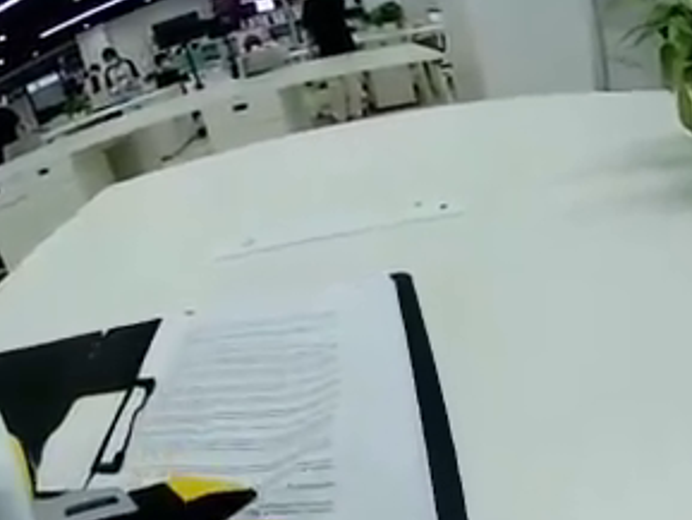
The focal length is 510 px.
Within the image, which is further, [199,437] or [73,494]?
[199,437]

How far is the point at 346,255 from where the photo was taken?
50.8cm

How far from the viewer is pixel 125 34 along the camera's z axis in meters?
5.598

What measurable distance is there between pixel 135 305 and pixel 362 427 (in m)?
0.333

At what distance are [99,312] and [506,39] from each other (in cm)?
261.7

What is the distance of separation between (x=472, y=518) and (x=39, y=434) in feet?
1.081

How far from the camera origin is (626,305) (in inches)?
13.79

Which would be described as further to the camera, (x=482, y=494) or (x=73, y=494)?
(x=482, y=494)

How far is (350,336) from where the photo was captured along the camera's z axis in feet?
1.189

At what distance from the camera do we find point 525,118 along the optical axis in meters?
0.886

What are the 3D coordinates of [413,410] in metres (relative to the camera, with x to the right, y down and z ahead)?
(0.041, 0.086, 0.284)

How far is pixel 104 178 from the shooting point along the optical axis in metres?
2.689

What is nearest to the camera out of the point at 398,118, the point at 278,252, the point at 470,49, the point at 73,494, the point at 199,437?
the point at 73,494

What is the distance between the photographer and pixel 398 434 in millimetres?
268

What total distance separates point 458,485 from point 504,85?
2.709 m

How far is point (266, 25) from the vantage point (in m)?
4.742

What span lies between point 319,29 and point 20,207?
118.69 inches

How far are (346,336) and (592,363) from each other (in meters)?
0.177

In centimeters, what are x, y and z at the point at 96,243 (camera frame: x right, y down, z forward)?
(-39.5, -3.6, 74.3)

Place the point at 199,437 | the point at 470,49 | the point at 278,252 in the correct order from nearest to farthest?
the point at 199,437 < the point at 278,252 < the point at 470,49

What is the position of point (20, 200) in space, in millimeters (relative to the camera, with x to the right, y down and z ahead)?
(-1767, -398, 2379)

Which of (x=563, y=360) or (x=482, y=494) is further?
(x=563, y=360)

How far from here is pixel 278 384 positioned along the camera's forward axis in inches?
12.89
